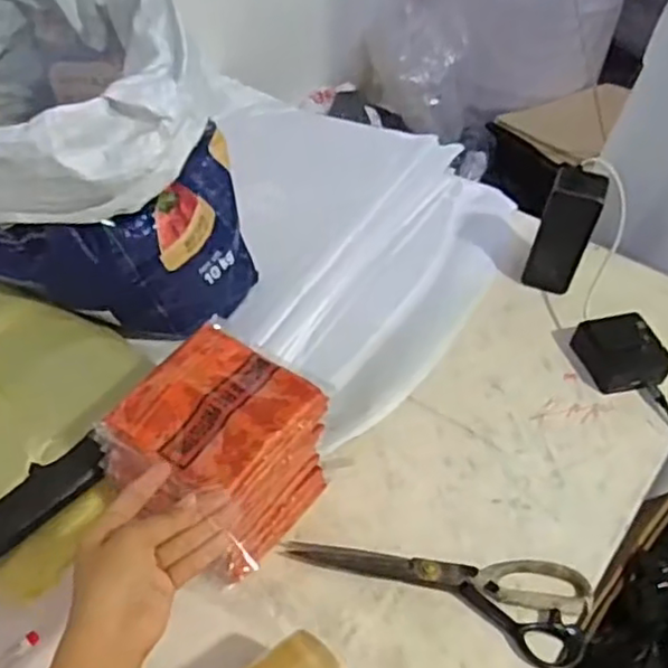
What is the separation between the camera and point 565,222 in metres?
0.803

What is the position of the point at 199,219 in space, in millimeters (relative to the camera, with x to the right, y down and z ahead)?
(-131, -108, 710)

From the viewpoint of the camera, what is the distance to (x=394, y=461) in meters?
0.684

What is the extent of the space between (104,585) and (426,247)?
0.604 m

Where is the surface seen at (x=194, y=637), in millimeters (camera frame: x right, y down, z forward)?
(-111, 241, 549)

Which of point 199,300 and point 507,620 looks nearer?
point 507,620

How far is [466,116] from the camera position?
4.953ft

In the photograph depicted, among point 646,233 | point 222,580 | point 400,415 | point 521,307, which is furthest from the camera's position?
point 646,233

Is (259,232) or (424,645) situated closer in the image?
(424,645)

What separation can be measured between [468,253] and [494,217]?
0.095 metres

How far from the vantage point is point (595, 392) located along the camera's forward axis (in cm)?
76.1

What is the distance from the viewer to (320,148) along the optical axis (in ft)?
3.411

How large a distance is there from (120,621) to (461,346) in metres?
0.501

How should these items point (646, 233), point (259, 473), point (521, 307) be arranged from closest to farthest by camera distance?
1. point (259, 473)
2. point (521, 307)
3. point (646, 233)

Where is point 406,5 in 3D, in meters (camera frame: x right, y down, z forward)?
(0.135, -0.623, 1.478)

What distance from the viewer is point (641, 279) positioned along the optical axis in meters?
0.858

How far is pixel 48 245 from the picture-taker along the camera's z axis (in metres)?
0.641

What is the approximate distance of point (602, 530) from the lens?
2.140ft

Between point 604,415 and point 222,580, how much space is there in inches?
16.31

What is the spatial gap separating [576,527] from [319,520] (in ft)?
0.757

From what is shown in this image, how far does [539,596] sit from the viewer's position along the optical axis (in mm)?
590

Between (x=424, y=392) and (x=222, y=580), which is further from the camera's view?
(x=424, y=392)

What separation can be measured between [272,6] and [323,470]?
92.5cm
